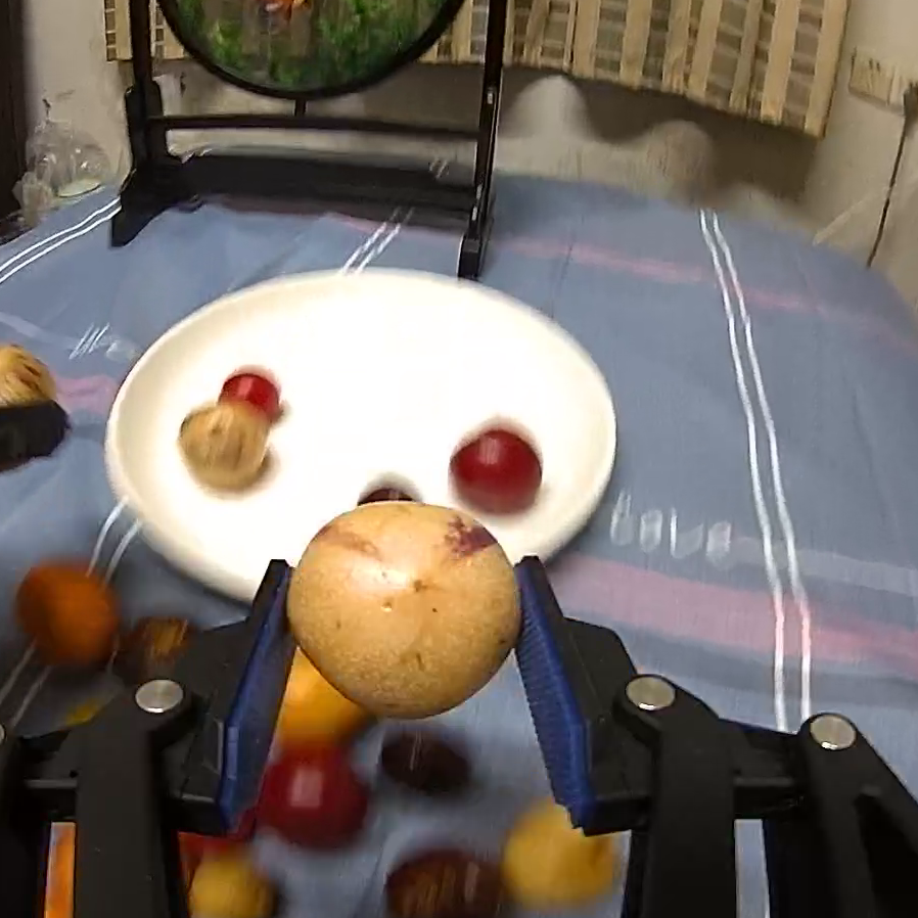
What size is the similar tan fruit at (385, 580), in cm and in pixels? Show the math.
Physical size ≈ 3.8 cm
Edges: (335, 518), (476, 692)
Apparent size = √((476 - 335)² + (692 - 518)²) = 224 px
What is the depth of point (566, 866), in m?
0.14
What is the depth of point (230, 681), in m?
0.08
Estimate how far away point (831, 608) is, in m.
0.23
